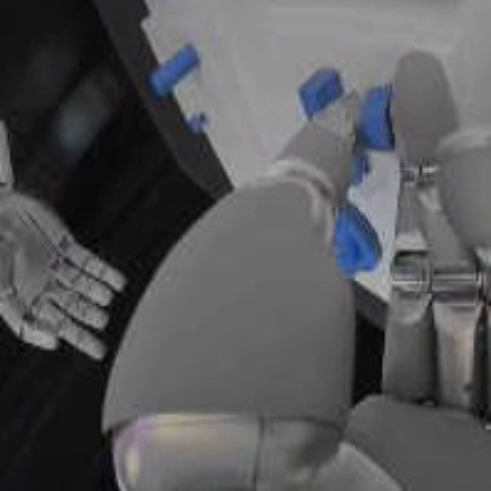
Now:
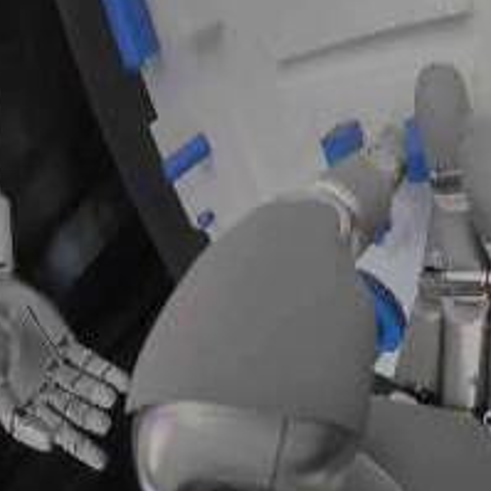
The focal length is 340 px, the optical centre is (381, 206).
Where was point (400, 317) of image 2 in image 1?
[376, 247]
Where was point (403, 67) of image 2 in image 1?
[387, 32]
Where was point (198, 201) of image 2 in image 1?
[193, 103]
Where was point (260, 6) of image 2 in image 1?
out of view
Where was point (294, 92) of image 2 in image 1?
[278, 24]
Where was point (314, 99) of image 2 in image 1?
[297, 36]
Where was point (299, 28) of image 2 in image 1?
out of view
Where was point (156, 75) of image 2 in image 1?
out of view
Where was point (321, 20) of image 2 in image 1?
out of view
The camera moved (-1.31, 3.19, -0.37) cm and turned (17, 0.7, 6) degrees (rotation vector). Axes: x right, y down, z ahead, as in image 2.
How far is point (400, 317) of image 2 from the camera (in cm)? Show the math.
In image 1: (376, 247)
Lens distortion: too large to triangulate
Depth by eye ≈ 22.7 cm
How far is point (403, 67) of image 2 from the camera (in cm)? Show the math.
In image 1: (387, 32)
Lens distortion: too large to triangulate
Depth by eye ≈ 14.4 cm
